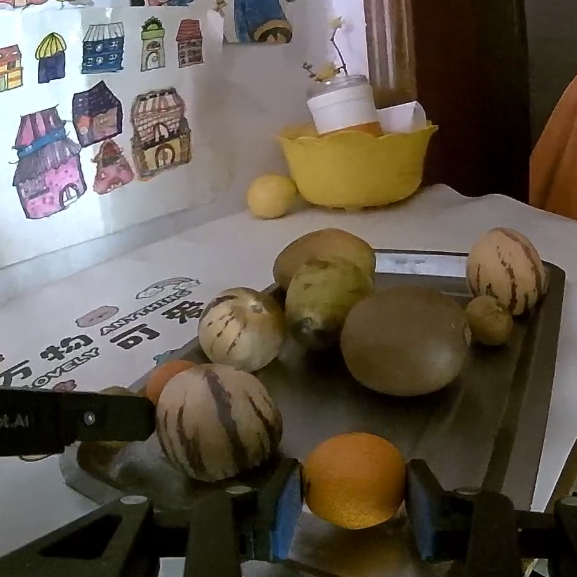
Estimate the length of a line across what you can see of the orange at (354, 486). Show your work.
Actual size ≈ 2.9 cm
Edges: (354, 433), (354, 529)
Size in the image = 529 − 433 = 96 px
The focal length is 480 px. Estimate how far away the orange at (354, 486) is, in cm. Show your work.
Depth = focal length × actual size / size in the image = 480 × 2.9 / 96 = 14.5 cm
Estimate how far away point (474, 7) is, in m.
0.668
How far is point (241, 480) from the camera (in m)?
0.195
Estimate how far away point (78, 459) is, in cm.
19.5
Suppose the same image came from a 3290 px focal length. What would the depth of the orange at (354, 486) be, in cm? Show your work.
Depth = focal length × actual size / size in the image = 3290 × 2.9 / 96 = 99.4 cm
